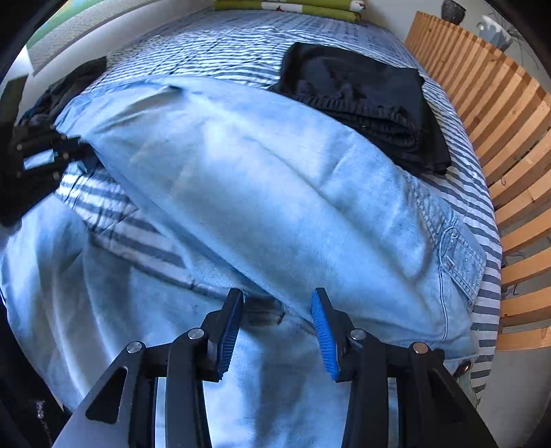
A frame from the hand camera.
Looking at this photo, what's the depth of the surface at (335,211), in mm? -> about 141 millimetres
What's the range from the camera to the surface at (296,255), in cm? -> about 13.7 centimetres
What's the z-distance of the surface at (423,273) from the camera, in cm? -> about 13.9 centimetres
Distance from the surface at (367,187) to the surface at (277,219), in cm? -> about 7.4 centimetres
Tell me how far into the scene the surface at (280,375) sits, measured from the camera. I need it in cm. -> about 11.9 centimetres
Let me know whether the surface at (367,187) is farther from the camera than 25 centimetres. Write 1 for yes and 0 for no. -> 0
